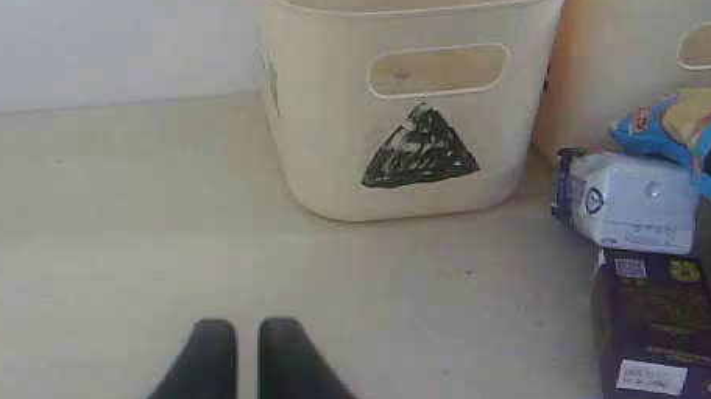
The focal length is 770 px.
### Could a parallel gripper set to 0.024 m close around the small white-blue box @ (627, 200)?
no

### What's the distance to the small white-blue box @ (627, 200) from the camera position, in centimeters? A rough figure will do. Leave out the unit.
38

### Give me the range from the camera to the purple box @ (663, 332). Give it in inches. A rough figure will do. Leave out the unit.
14

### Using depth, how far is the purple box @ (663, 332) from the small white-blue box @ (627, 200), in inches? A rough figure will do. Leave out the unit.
3

